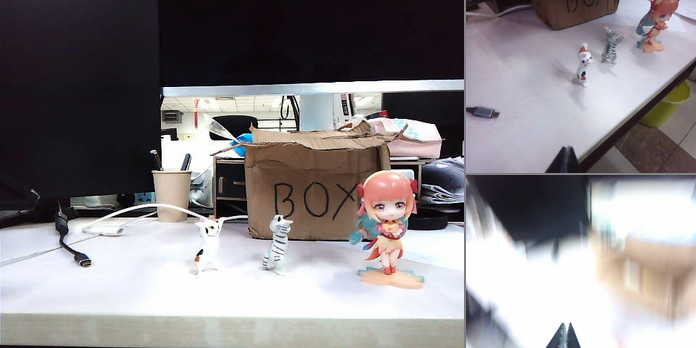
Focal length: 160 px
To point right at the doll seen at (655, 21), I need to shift 0.127 meters right and 0.042 meters up.
